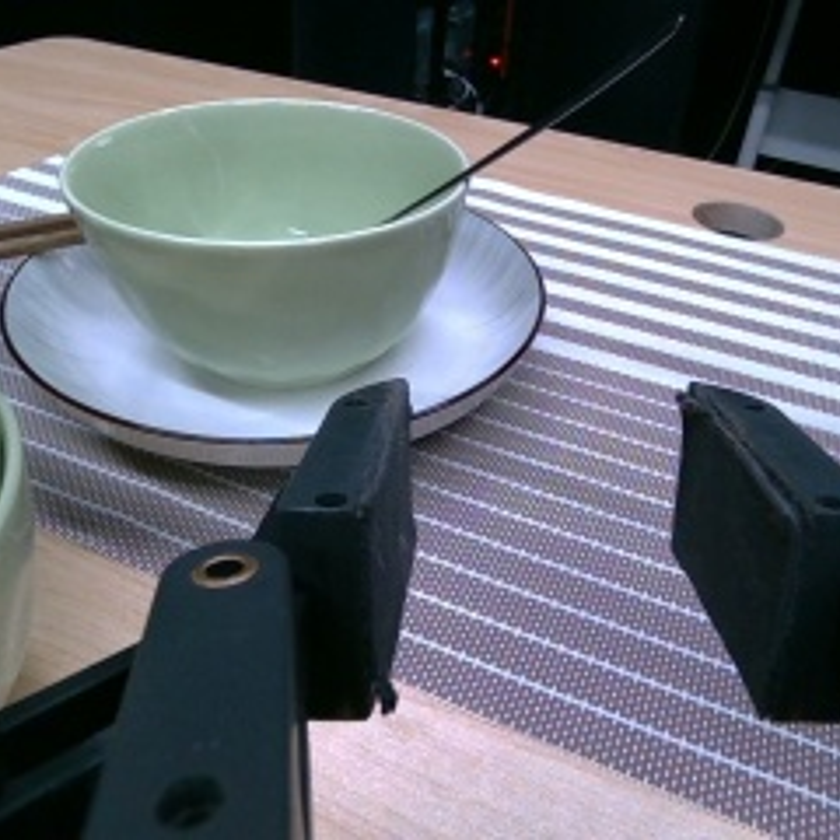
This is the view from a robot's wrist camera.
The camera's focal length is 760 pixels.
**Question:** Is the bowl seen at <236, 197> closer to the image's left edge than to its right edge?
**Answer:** yes

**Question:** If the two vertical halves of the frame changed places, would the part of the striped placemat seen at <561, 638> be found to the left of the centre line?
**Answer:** yes

